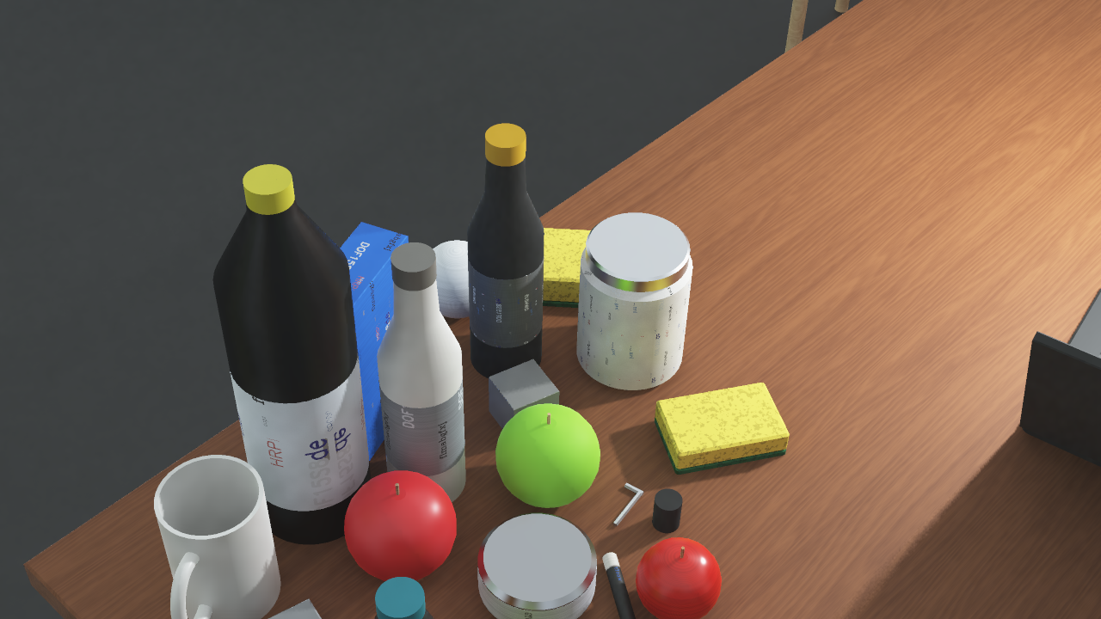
Let me know the depth of the cap at x=667, y=511. I need it in centimeters.
106.9cm, roughly.

If I drew a straight line from the sponge at x=721, y=428 to the can at x=537, y=568, how long would it be (centimeters)?
That's roughly 20.3cm.

In this image, is the cube at x=519, y=390 over 200cm away from the camera? True or false?
False.

Along the viewing direction, how far away is the can at x=537, y=568 (centimeters)?
Maybe 101.9cm.

Checking: how far is the sponge at x=721, y=428 from my camera right now (centimeters)?
113.1cm or so.

please estimate depth for point x=526, y=548
I need it in centimeters.
103.2cm, roughly.

